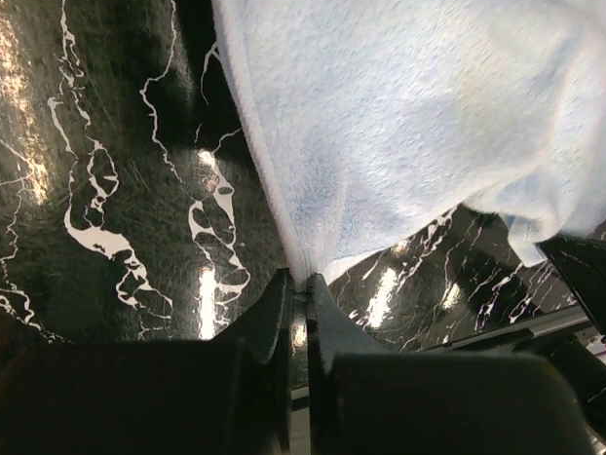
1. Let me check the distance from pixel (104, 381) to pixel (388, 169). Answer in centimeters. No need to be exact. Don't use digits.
Sixteen centimetres
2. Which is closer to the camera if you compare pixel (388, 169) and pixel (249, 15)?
Pixel (249, 15)
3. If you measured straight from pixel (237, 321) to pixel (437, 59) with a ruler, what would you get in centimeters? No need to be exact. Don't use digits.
Fourteen centimetres
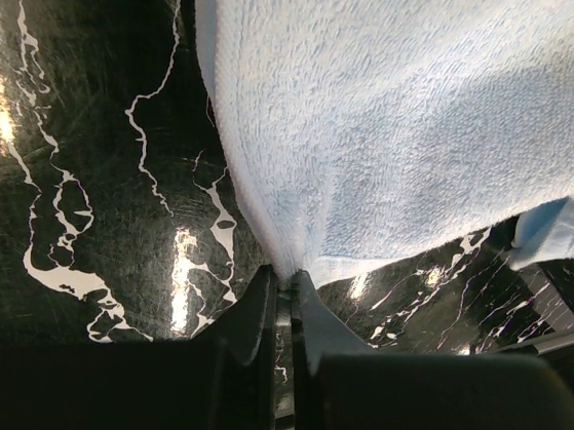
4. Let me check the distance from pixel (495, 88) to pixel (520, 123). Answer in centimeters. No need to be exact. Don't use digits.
Two centimetres
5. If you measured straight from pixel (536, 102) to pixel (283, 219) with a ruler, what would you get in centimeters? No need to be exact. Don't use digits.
Eleven centimetres
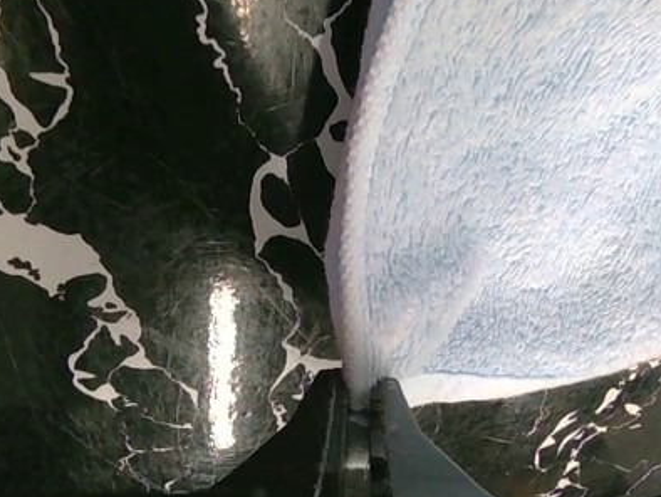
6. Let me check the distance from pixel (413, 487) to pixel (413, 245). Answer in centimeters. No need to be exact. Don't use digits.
Eight centimetres
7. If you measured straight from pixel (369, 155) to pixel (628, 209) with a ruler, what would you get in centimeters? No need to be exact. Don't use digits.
Eight centimetres
